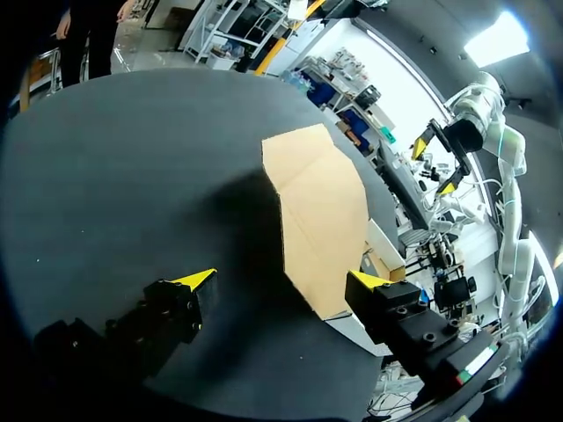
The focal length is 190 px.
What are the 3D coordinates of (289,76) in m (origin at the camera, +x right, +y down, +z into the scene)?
(0.136, -2.605, 3.043)

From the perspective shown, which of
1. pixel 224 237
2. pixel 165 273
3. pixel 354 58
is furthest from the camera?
pixel 354 58

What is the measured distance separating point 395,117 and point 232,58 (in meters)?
3.805

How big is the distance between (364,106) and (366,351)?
177.76 inches

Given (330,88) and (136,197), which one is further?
(330,88)

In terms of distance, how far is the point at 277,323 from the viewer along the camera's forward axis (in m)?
0.151

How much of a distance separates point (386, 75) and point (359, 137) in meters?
1.901

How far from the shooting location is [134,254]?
109 mm

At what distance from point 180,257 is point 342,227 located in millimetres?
161

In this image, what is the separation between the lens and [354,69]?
348.7 cm

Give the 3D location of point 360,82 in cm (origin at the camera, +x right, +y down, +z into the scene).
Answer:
(192.2, -310.5, 358.0)

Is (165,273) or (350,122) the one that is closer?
(165,273)

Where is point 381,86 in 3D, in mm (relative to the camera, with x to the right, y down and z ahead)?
(2405, -2943, 3380)

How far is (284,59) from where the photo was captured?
3178 mm

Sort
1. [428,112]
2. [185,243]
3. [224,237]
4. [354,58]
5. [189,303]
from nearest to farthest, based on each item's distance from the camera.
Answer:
[189,303], [185,243], [224,237], [428,112], [354,58]

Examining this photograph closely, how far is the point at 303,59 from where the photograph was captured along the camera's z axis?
3432mm

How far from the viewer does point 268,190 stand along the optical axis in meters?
0.242

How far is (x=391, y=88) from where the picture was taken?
10.748ft

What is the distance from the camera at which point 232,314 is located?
0.438ft

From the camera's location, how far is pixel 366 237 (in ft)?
1.050

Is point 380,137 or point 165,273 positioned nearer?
point 165,273

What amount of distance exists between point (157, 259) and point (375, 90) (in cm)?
466.9

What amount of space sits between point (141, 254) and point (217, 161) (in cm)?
14.3
